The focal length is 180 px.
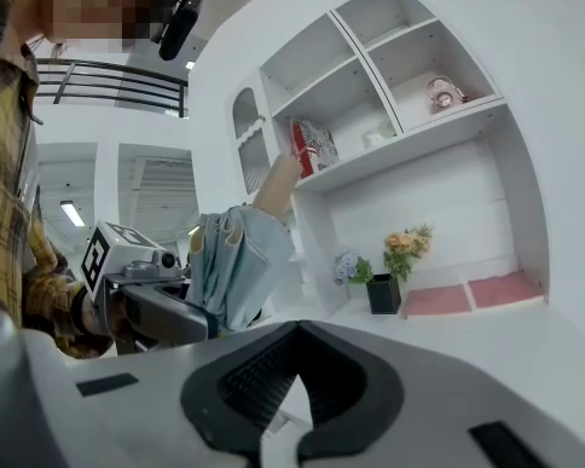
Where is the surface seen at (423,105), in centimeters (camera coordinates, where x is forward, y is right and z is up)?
(49.3, 47.9, 47.1)

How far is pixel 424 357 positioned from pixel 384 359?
1.9 centimetres

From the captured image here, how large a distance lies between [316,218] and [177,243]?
570.2 cm

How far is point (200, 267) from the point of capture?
0.125 metres

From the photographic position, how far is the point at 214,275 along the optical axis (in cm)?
12.6

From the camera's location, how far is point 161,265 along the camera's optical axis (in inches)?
7.19

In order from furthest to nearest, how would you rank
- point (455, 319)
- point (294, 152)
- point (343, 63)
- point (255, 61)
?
point (255, 61)
point (294, 152)
point (343, 63)
point (455, 319)

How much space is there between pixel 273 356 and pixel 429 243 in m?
0.704

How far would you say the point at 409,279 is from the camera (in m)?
0.620

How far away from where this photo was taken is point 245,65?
1.043 meters

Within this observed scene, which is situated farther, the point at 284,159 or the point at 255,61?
the point at 255,61

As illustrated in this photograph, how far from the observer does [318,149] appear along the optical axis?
645 millimetres

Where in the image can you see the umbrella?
[233, 265]

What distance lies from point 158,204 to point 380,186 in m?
4.014

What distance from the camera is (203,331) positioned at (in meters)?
0.115

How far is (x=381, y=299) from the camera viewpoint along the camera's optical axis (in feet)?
1.764

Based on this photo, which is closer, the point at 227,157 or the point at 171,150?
the point at 227,157

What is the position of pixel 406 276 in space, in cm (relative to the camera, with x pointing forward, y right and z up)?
(48.9, 34.3, -13.0)
